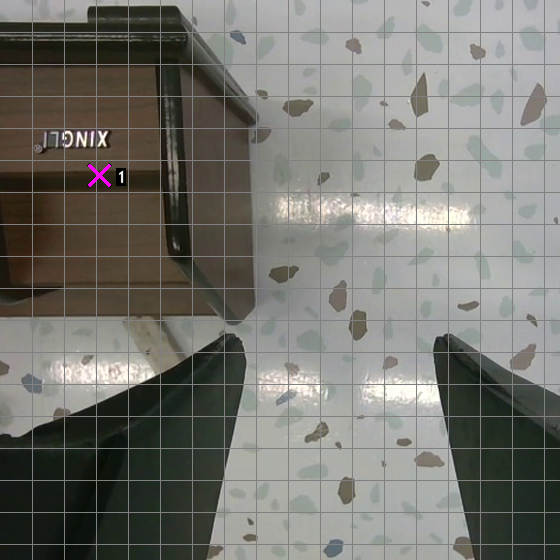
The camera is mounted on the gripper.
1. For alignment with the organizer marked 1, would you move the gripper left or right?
left
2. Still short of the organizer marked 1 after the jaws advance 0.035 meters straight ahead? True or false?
true
